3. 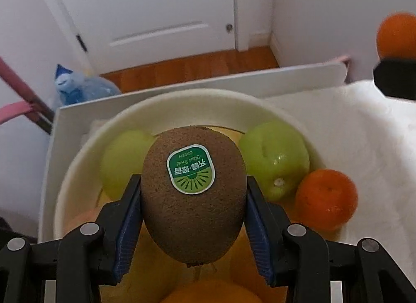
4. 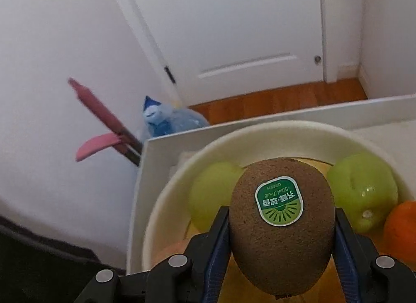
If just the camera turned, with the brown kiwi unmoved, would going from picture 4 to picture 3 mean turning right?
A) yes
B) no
A)

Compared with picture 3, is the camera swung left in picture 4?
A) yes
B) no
A)

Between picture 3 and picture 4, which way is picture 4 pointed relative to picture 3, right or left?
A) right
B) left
B)

